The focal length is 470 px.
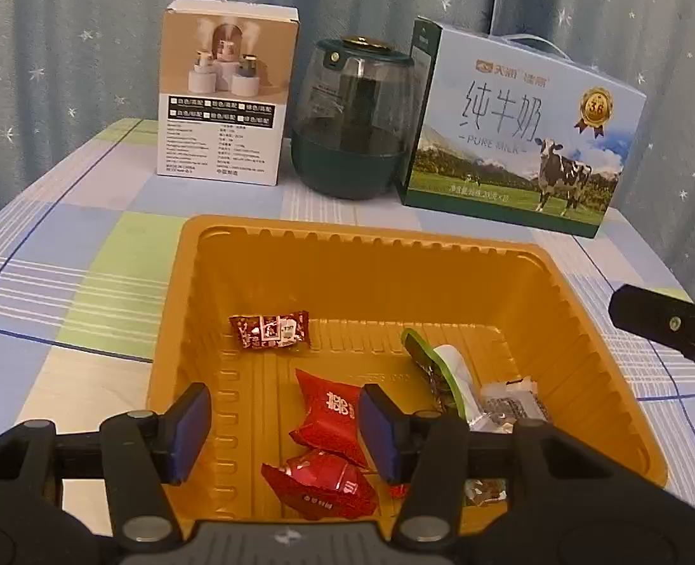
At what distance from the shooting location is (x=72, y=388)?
0.253m

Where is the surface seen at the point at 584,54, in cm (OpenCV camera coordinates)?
(38.4, -35.0, 61.5)

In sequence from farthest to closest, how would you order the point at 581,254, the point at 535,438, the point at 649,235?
the point at 649,235 → the point at 581,254 → the point at 535,438

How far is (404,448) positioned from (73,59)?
30.53 inches

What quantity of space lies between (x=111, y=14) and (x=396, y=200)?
19.92 inches

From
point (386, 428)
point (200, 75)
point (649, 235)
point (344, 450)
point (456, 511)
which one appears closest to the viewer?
point (456, 511)

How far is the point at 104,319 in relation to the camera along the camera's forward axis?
0.303 m

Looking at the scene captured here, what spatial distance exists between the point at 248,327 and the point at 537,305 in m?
0.214

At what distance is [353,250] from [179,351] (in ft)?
0.488

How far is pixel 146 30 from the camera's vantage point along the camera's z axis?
1.911ft

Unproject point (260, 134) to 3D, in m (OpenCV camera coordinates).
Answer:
(-0.089, -0.155, 0.474)

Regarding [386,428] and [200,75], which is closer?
[386,428]

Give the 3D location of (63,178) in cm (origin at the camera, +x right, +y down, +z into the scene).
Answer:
(-30.7, -11.6, 44.2)

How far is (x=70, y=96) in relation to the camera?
63.9 centimetres

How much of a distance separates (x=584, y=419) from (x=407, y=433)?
0.229m

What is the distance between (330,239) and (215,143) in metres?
0.233

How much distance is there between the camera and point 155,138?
0.566 m

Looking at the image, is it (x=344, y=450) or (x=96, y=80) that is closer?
(x=344, y=450)

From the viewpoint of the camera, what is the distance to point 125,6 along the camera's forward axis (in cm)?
55.6

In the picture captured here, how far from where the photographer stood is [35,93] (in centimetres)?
62.4

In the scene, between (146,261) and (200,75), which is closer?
(146,261)

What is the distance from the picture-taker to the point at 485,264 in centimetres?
34.8

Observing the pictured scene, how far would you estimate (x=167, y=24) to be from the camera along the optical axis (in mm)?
391
